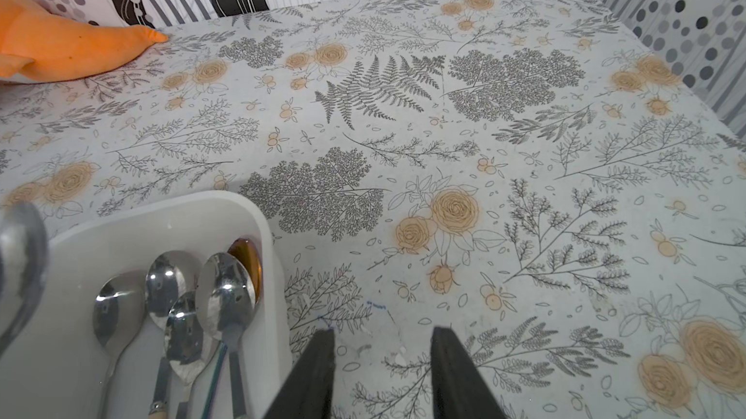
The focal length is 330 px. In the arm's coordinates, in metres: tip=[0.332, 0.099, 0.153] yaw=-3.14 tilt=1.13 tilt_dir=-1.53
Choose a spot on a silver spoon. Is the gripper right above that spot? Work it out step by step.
Silver spoon: pixel (224, 288)
Spot straight below the gripper: (403, 394)
Offset right in the picture: about -0.118 m
Offset up in the picture: about 0.052 m
Picture right, in the arm's axes = (cos(yaw), sin(yaw)) = (cos(-3.14), sin(-3.14)) = (-1.000, -0.002)
Picture up, in the arm's axes = (-sin(yaw), cos(yaw)) = (0.002, -1.000)
Move = offset right * picture right + offset up * picture up = -0.118 * (-1.000, -0.002) + 0.052 * (0.002, -1.000) = (0.118, -0.052) m
New position = tip + move = (0.332, 0.099) + (0.118, -0.052) = (0.450, 0.047) m
Distance to move = sqrt(0.118^2 + (-0.052)^2) = 0.129 m
Lined up (within 0.02 m)? 0.129 >= 0.02, so no
